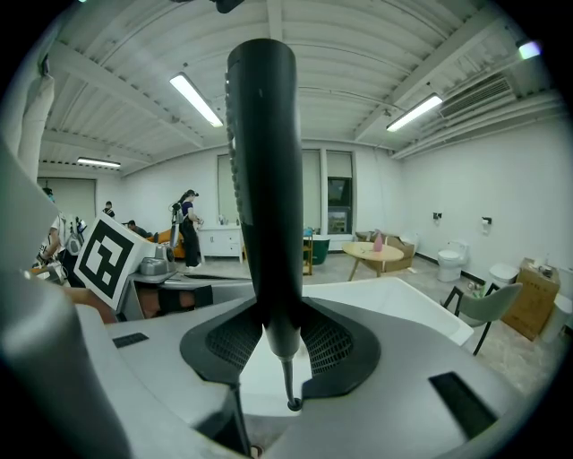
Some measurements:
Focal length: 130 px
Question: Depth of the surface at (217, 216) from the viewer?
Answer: 305 centimeters

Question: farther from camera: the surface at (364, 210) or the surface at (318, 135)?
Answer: The surface at (364, 210)

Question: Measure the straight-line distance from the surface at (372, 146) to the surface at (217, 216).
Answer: 426 centimeters

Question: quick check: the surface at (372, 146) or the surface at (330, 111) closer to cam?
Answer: The surface at (330, 111)

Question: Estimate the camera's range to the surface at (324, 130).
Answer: 250 centimeters

